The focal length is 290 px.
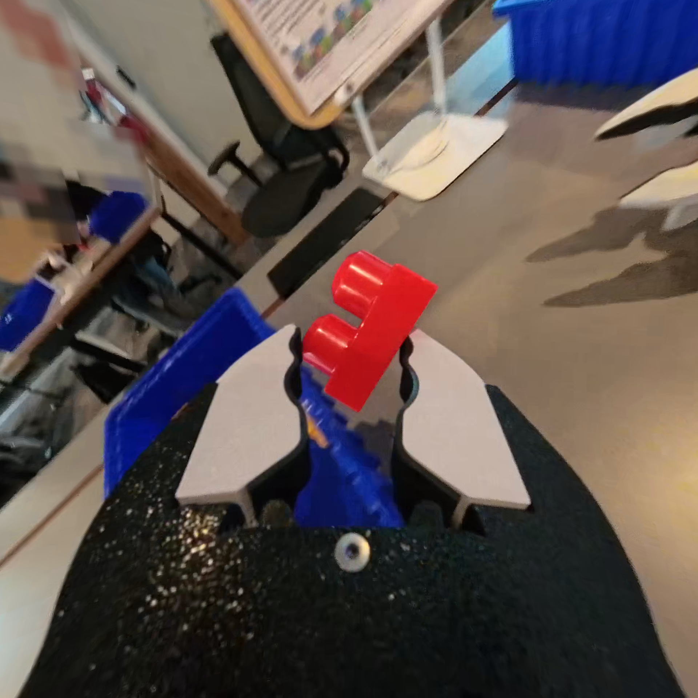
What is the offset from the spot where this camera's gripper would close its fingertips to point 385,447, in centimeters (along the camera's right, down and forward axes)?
(3.9, 11.5, 17.1)

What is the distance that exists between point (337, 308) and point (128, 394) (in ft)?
1.096

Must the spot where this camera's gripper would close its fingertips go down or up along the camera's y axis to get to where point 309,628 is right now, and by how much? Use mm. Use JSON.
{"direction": "down", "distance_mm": 49}

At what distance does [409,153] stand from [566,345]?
0.436 m

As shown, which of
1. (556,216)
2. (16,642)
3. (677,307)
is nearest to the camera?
(677,307)

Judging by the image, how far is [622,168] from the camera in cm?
32.3

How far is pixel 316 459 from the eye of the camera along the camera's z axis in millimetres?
347

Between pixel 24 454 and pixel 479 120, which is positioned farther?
pixel 24 454

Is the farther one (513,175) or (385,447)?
(513,175)

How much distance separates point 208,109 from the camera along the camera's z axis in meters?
2.925

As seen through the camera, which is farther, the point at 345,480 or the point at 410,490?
the point at 345,480

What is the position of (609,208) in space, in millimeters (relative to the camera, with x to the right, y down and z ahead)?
(277, -149, 311)

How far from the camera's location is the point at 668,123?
0.206 m

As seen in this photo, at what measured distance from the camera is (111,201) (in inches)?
54.89

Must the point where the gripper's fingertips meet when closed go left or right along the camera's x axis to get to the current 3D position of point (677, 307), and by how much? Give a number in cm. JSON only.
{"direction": "right", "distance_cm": 27.4}

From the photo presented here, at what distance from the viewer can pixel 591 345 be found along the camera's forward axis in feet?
0.864

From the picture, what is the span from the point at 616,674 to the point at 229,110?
13.408 feet

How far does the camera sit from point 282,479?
6.9 centimetres

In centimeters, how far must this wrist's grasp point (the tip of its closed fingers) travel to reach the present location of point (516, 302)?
25.1

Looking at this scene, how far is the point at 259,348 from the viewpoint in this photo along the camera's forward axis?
10.9 cm

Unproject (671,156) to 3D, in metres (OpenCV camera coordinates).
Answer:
(0.334, -0.199, 0.303)

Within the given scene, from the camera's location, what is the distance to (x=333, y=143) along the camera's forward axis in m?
1.394

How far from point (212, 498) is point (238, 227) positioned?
271.4 centimetres

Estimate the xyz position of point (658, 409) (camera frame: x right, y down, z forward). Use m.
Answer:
(0.235, 0.046, 0.222)

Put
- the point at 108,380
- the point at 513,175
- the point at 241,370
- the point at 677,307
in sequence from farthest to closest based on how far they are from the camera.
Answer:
the point at 108,380 > the point at 513,175 > the point at 677,307 > the point at 241,370

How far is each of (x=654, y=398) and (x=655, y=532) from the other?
0.309 feet

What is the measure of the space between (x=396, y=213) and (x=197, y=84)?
3.595m
